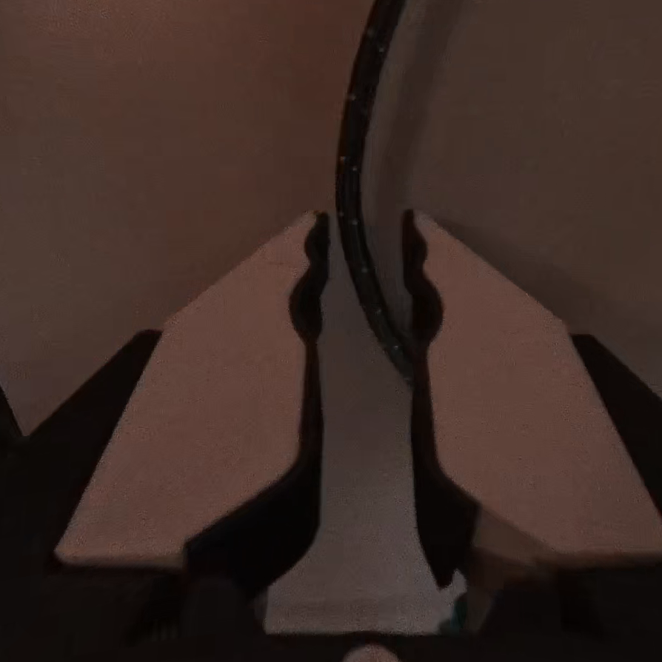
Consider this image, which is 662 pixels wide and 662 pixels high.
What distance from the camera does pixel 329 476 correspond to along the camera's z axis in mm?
206

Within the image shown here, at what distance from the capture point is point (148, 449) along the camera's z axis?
0.079 m

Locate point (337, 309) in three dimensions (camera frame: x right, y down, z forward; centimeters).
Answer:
(0.3, -0.8, 18.0)

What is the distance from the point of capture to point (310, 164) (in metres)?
0.162

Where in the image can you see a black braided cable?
(354, 147)

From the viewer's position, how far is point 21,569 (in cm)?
6.7

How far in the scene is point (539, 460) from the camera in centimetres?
7.5

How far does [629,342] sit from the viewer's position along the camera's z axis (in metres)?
0.171

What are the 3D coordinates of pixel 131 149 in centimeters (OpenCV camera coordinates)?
(-5.6, -5.2, 16.8)

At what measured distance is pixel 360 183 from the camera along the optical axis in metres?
0.153

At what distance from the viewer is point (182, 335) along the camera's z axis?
9.6 cm
